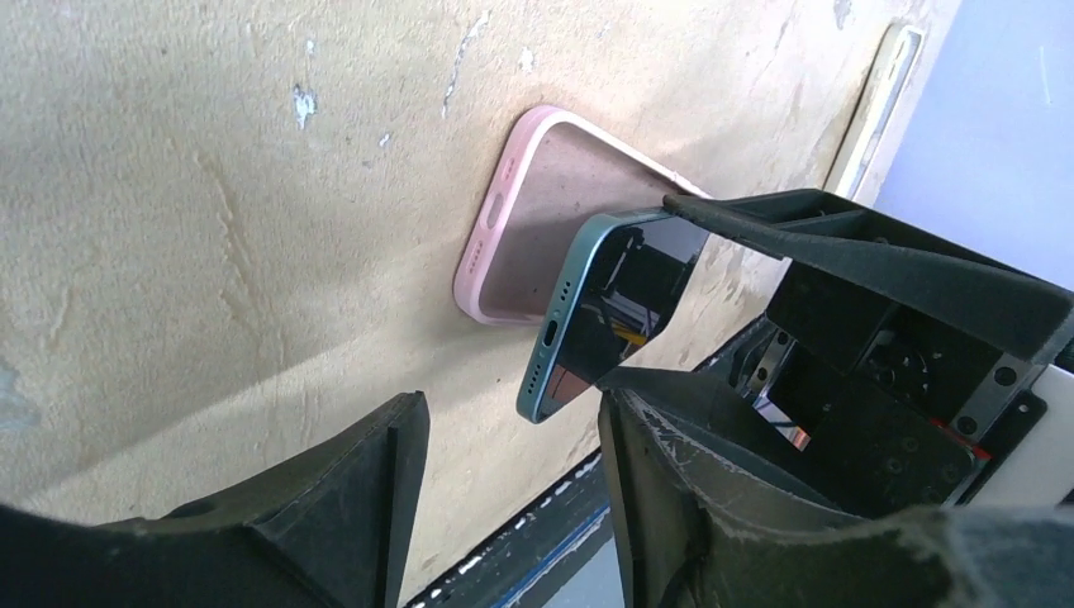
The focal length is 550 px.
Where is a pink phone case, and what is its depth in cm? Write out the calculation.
Pixel: (533, 241)
Edges: (509, 323), (620, 140)
Size in the image = √((620 - 509)² + (323 - 140)²) = 214 px
Physical size ≈ 8.0 cm
Depth = focal length × physical size / size in the image = 550 × 8.0 / 214 = 20.6 cm
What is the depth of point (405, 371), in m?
0.184
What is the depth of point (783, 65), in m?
0.299
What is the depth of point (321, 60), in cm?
12.0
